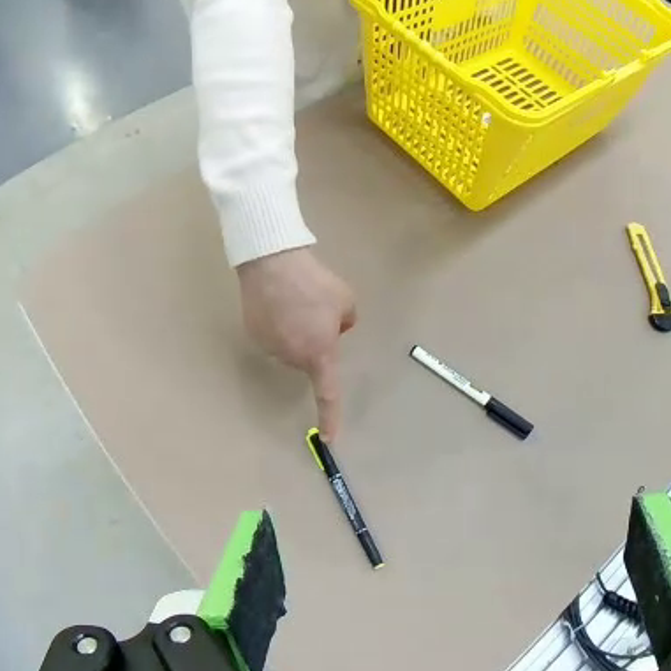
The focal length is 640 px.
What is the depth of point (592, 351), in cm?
65.3
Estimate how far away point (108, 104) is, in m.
1.84
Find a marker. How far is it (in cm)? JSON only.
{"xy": [508, 418], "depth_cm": 58.9}
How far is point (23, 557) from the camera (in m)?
1.14
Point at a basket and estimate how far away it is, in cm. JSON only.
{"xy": [511, 44], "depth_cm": 85.6}
